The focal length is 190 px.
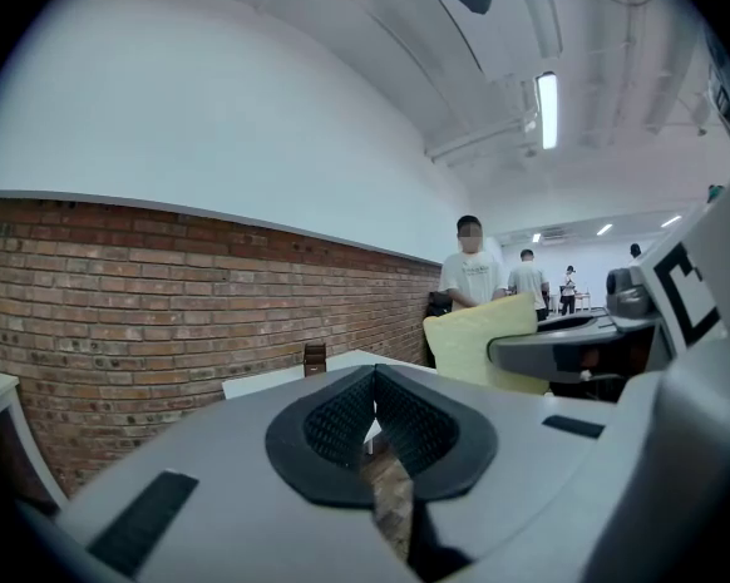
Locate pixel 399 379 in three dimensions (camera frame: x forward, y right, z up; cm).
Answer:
(9.1, 1.7, -4.5)

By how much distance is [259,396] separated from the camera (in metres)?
0.078

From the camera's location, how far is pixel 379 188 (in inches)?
47.58

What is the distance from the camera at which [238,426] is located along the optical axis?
0.187 ft

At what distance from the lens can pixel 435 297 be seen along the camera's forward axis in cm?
187.0

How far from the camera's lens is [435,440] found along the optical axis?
0.063 meters

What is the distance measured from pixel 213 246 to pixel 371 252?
3.167ft

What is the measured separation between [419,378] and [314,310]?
973 mm

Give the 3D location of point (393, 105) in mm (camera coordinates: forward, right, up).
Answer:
(1416, 269, 1895)

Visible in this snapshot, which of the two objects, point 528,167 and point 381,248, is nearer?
point 381,248

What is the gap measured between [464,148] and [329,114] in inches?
70.05

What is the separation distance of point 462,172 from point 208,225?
370.4 cm

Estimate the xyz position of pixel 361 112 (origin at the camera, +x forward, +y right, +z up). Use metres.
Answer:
(1.079, -0.040, 1.346)

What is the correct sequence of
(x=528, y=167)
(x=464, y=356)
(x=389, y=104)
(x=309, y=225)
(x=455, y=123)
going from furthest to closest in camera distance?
(x=528, y=167) → (x=455, y=123) → (x=389, y=104) → (x=309, y=225) → (x=464, y=356)

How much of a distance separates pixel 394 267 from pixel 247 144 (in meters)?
1.268

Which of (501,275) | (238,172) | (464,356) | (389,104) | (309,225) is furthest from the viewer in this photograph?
(389,104)

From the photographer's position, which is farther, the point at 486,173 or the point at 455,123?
the point at 486,173

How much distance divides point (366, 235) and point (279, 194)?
1.818ft

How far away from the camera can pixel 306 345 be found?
92.4cm

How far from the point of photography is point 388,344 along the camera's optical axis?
1457 millimetres

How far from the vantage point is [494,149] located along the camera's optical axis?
188.0 centimetres

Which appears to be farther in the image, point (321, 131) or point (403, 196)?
point (403, 196)

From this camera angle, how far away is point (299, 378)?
2.626 ft
